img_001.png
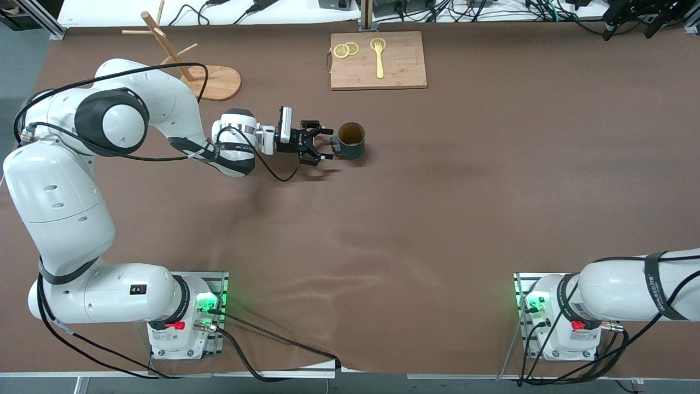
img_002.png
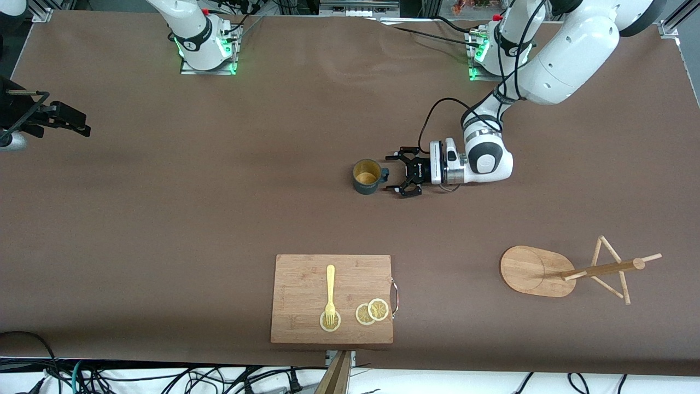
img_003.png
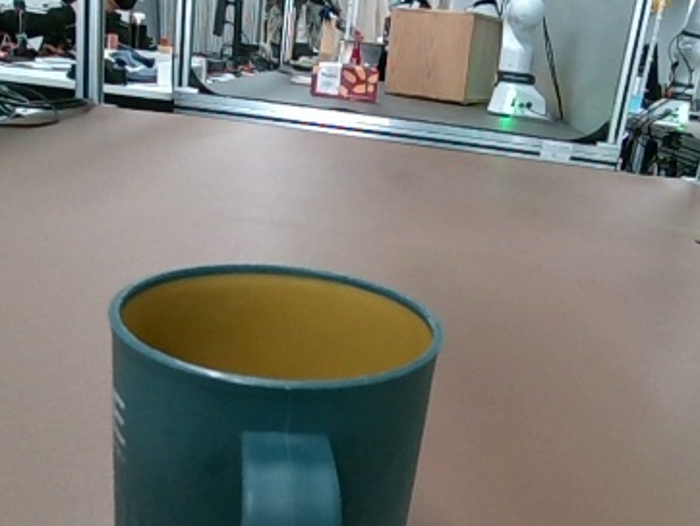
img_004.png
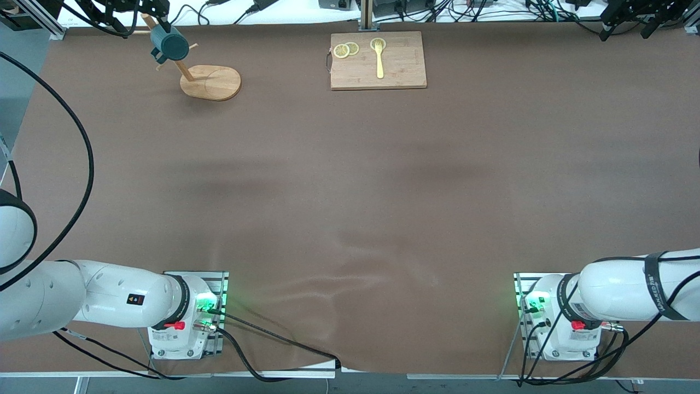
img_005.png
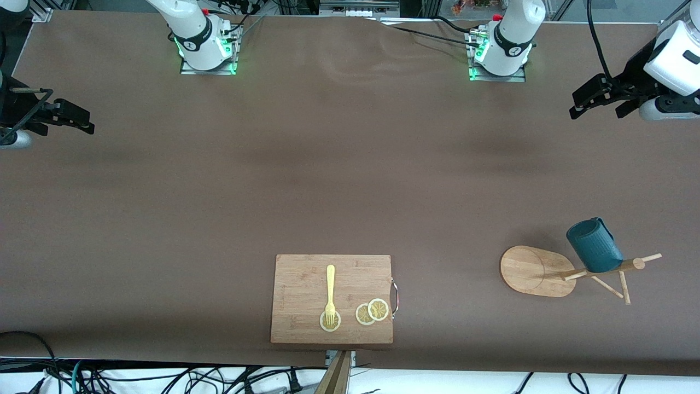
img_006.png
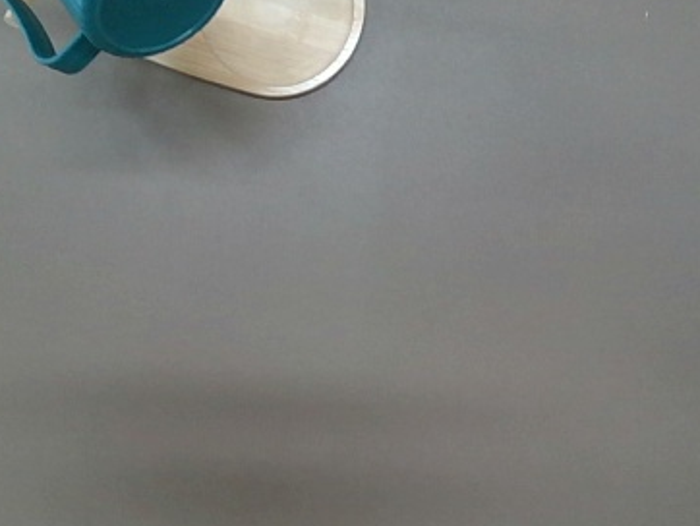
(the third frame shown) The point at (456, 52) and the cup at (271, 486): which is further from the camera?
The point at (456, 52) is the farther one.
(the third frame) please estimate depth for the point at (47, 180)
Roughly 74.0 cm from the viewpoint.
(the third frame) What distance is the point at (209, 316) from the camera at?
Somewhere near 21.1 cm.
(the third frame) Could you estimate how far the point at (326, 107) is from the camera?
Roughly 190.4 cm.
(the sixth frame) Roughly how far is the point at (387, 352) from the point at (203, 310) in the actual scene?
About 15.4 cm.
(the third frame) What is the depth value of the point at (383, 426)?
Roughly 16.2 cm from the viewpoint.
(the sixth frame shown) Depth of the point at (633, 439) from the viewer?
The camera is 63.6 cm from the point at (633, 439).
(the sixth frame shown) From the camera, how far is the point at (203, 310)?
60.9 cm, roughly.
